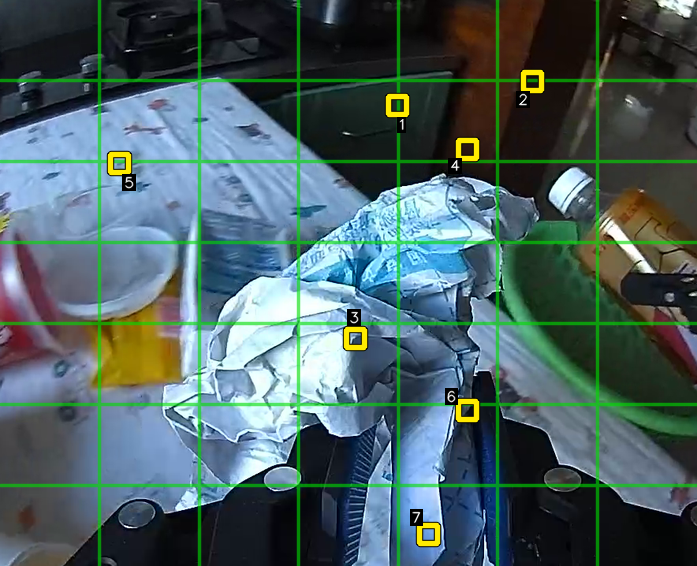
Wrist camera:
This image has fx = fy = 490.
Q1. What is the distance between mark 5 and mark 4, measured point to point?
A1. Looks like 78.7 cm.

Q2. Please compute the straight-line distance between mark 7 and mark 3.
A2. I'd say 4.4 cm.

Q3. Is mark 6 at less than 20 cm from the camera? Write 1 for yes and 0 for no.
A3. 1

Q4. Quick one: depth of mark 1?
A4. Estimated at 88.0 cm.

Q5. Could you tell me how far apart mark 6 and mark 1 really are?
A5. ~86.1 cm

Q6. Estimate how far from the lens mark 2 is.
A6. Approximately 88.4 cm.

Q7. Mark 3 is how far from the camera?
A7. I'd say 10.1 cm.

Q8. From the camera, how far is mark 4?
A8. It's roughly 102.4 cm from the lens.

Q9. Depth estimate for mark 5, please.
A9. It's about 43.7 cm away.

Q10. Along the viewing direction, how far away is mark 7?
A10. That's 8.9 cm.

